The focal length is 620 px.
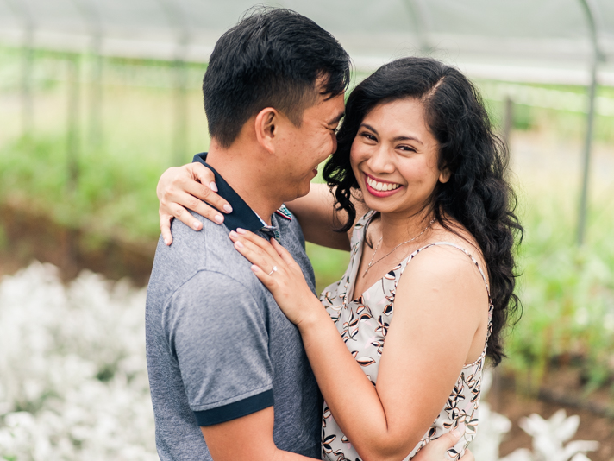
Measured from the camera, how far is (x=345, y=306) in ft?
6.23

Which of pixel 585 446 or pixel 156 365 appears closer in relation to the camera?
pixel 156 365

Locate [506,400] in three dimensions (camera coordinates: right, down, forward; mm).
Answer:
(1416, 1203, 4439)

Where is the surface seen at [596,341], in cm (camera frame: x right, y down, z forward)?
(198, 76, 430)

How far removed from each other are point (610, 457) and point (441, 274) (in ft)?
9.61

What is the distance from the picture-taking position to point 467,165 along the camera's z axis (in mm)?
1765

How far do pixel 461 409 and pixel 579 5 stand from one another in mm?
3140

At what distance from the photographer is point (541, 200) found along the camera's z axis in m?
6.45

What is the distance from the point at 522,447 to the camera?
3.99 m

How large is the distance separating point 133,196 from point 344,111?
6306 millimetres

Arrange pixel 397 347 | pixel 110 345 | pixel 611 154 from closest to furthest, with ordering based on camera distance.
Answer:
pixel 397 347
pixel 110 345
pixel 611 154

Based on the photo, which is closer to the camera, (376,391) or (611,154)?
(376,391)

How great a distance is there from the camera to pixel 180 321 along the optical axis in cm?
138

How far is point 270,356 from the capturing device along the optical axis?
1535mm

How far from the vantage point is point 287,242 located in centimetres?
188

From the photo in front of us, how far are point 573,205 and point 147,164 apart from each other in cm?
531

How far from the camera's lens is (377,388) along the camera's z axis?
1574mm

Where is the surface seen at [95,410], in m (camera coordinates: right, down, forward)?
(-1.12, 0.96, 3.27)

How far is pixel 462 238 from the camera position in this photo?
5.61 feet

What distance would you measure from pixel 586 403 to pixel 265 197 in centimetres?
341

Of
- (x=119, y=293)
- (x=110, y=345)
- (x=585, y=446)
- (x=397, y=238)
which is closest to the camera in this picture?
(x=397, y=238)

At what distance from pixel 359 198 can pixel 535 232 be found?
4182mm

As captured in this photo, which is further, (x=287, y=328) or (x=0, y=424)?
(x=0, y=424)
